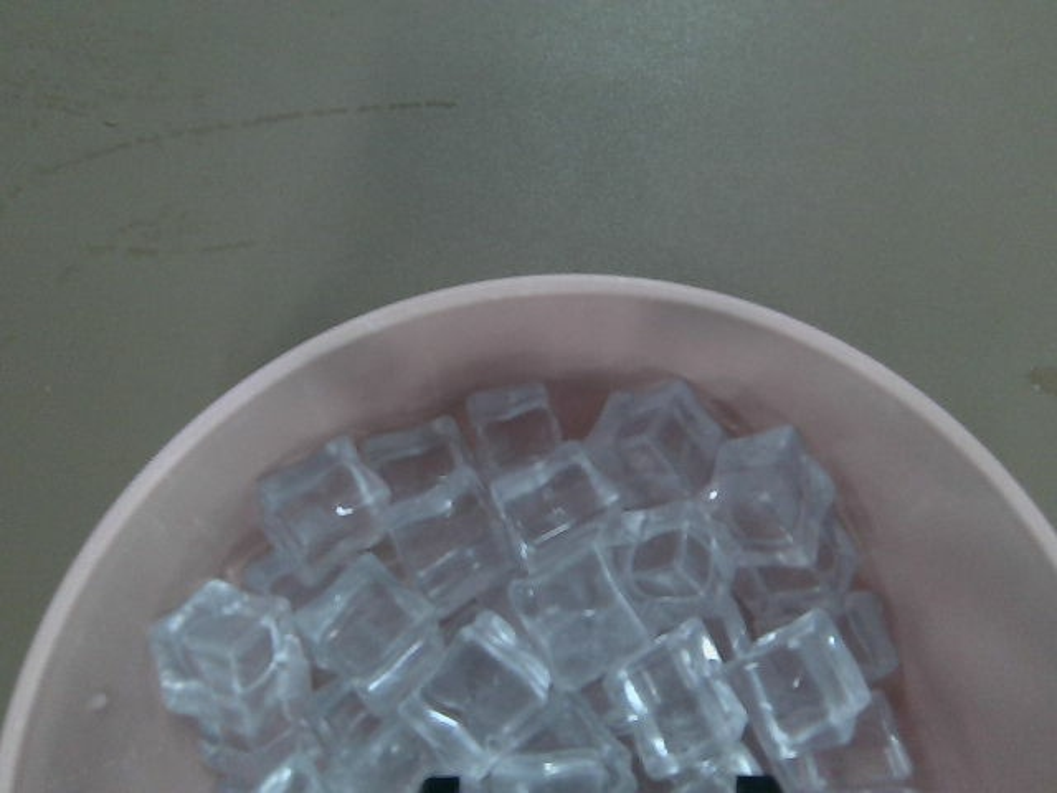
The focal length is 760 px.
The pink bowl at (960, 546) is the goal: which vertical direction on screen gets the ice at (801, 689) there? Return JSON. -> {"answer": "up"}
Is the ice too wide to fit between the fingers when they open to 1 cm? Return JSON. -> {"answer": true}
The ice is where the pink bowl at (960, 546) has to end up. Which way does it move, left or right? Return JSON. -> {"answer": "left"}
